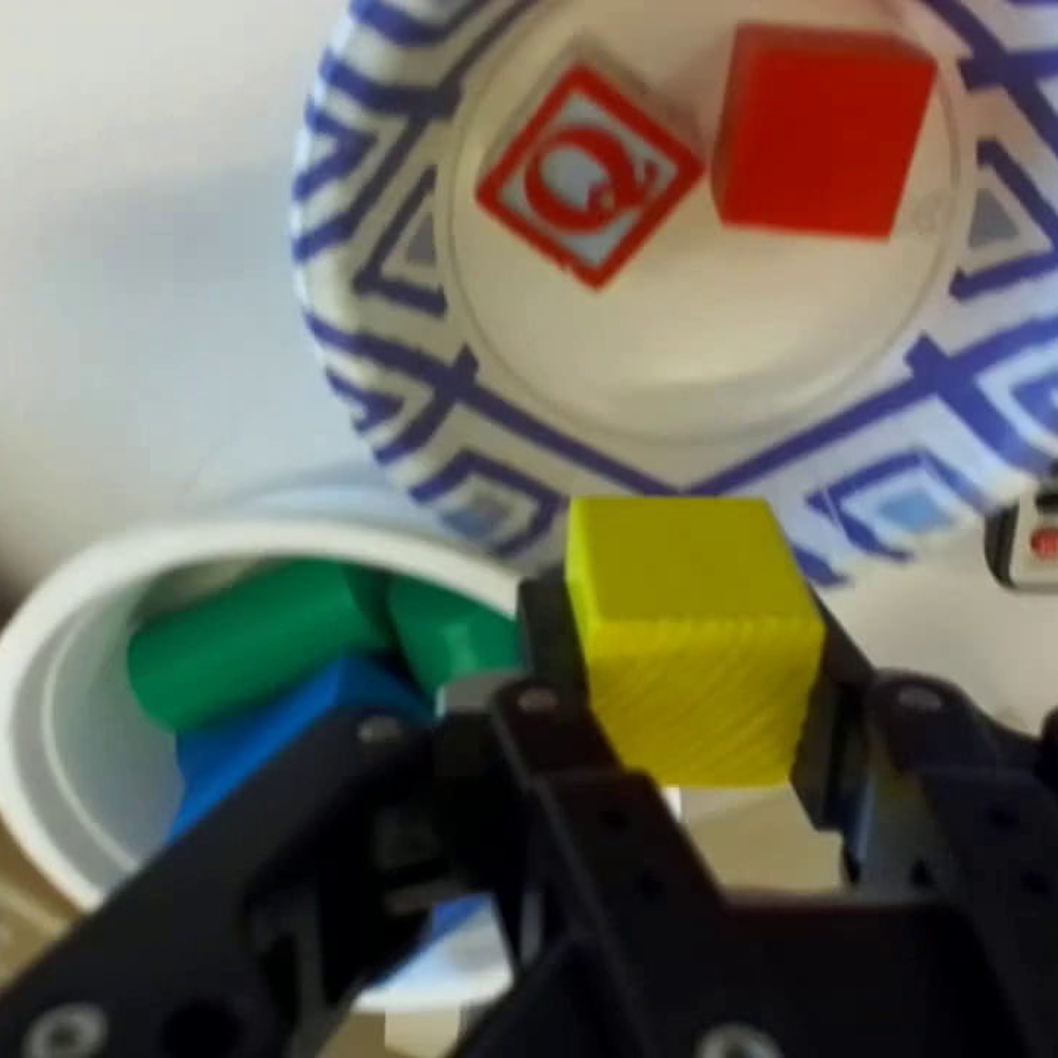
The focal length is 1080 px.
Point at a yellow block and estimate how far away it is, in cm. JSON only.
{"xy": [700, 697], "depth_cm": 14.6}
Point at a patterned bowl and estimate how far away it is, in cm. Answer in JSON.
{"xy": [707, 353], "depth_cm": 23.1}
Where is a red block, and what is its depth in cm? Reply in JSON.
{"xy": [822, 132], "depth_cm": 18.7}
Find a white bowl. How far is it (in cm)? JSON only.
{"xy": [84, 748], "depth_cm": 23.9}
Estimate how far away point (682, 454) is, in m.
0.234
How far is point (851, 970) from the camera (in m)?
0.088
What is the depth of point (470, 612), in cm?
21.8
